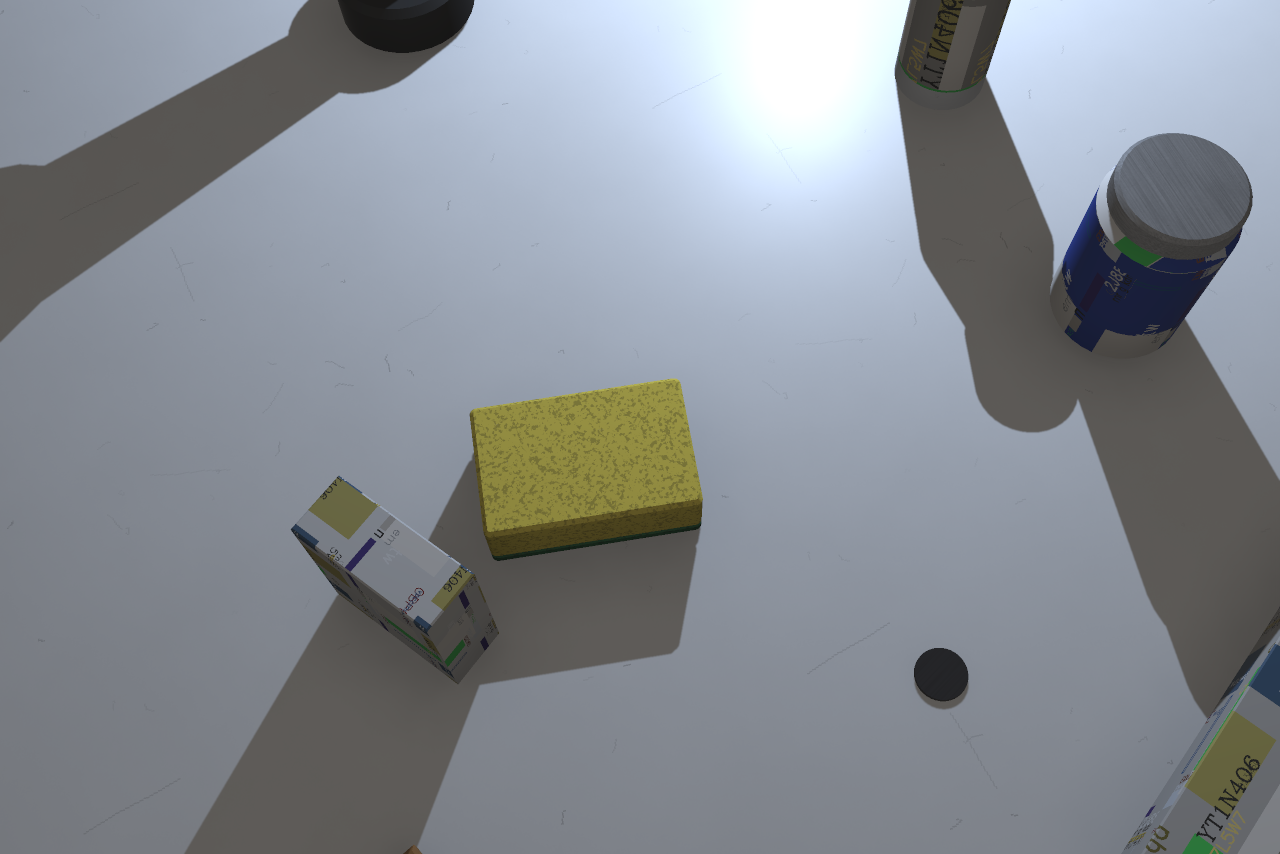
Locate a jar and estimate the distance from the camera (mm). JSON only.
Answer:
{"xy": [1150, 244], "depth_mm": 582}

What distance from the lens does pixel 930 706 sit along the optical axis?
0.60 metres

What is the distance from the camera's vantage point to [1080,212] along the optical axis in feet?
2.32

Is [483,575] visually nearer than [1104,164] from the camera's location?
Yes

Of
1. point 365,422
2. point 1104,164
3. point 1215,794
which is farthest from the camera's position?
point 1104,164

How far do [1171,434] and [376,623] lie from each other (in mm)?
395

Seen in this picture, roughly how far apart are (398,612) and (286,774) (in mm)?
114

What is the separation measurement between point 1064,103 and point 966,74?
0.07 metres

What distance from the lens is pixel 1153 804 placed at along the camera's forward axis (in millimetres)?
577

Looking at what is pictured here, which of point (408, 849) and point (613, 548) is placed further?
point (613, 548)

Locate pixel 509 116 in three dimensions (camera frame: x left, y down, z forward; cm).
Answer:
(7.3, -17.3, 74.1)

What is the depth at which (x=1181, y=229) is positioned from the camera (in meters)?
0.57

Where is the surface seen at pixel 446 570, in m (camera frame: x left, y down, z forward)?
(0.078, 0.058, 0.538)

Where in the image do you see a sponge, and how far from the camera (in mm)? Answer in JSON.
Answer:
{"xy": [585, 469], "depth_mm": 612}

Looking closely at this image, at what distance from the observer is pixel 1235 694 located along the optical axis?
0.57m

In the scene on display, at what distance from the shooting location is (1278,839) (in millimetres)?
536

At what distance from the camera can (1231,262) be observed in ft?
2.27

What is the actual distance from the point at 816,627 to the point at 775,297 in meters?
0.18

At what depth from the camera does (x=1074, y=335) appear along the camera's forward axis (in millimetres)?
664
